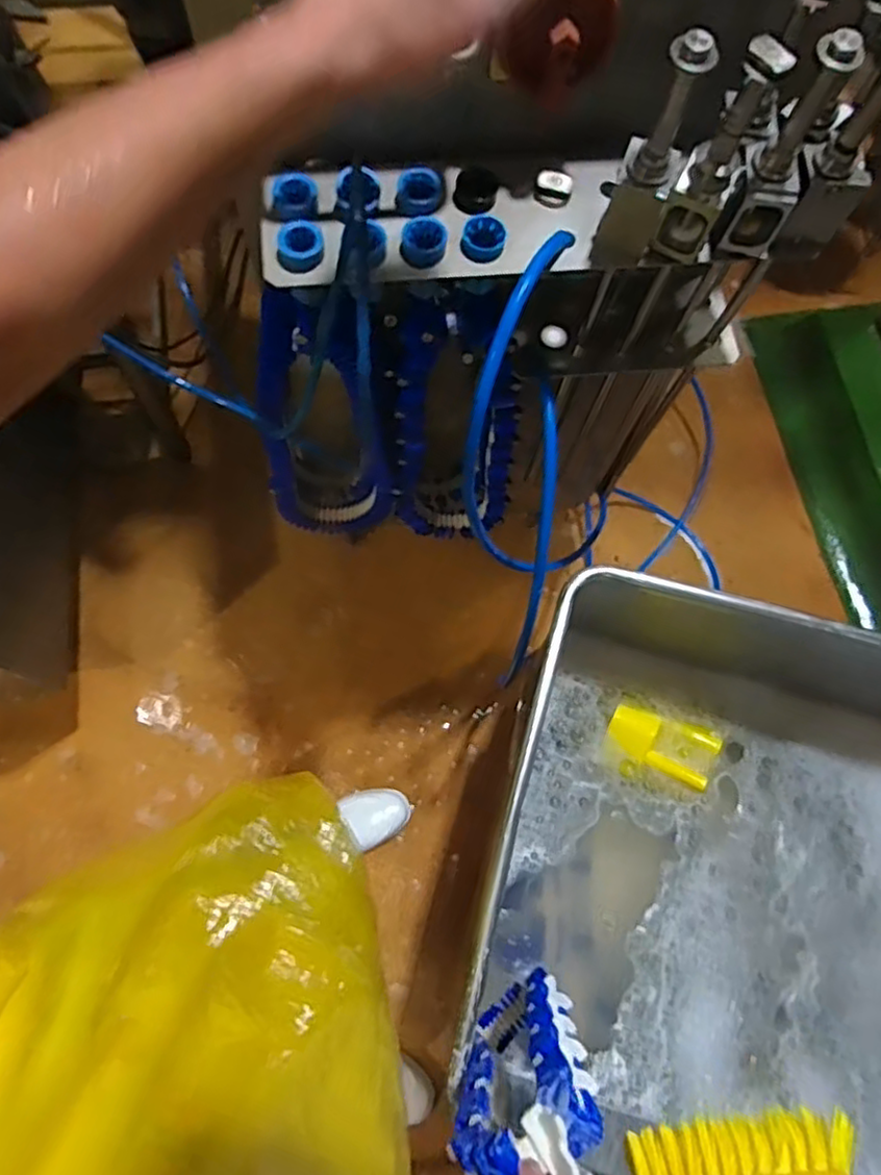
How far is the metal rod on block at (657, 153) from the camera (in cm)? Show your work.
Opposite edges: (707, 31), (610, 270)
True size ~ 19.7 cm
Size in the image = sqrt((707 - 610)**2 + (270 - 31)**2) = 258 px
Focal length ~ 700 px
Depth = focal length * true size / size in the image = 700 * 19.7 / 258 = 53.4 cm
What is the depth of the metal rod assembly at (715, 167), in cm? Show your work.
Opposite edges: (776, 39), (666, 259)
True size ~ 18.3 cm
Size in the image = sqrt((776 - 666)**2 + (259 - 39)**2) = 246 px
Depth = focal length * true size / size in the image = 700 * 18.3 / 246 = 52.1 cm
